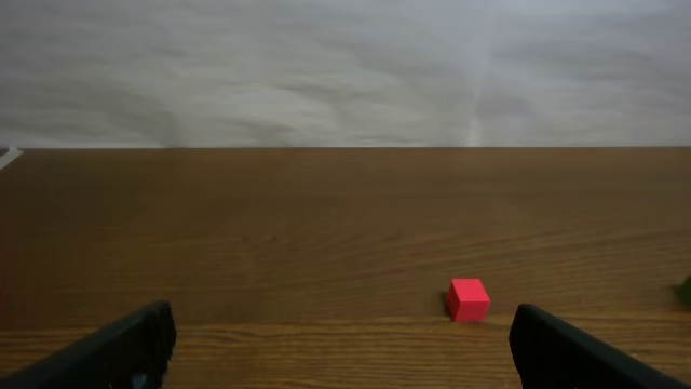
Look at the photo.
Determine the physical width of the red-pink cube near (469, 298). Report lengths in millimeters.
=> 34 mm
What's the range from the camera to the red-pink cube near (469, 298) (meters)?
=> 0.301 m
